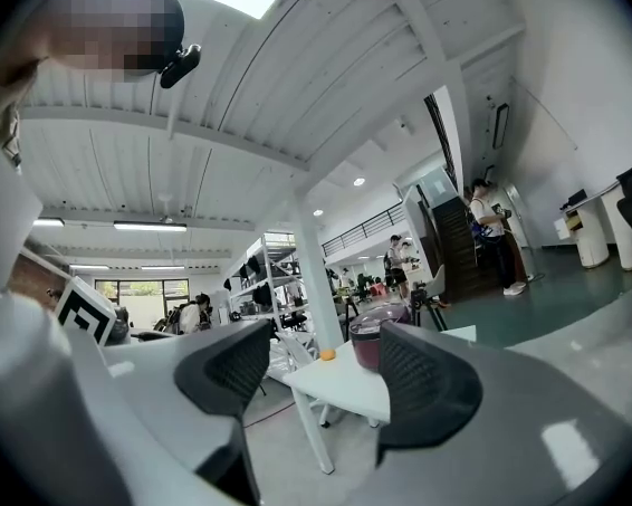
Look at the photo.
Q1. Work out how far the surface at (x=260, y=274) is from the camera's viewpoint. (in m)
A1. 2.26 m.

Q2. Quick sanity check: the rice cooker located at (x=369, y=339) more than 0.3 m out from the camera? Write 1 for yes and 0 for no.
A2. 1

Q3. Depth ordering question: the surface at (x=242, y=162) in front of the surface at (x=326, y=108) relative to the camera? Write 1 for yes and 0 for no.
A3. 0

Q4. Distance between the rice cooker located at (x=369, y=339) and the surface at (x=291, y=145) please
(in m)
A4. 2.11 m.

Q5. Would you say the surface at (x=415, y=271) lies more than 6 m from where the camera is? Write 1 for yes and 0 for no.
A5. 0

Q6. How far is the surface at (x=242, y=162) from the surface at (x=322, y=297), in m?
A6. 1.98 m.

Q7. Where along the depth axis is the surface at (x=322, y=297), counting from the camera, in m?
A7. 2.02 m.

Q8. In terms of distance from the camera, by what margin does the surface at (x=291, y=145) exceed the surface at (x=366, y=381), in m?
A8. 1.26 m.

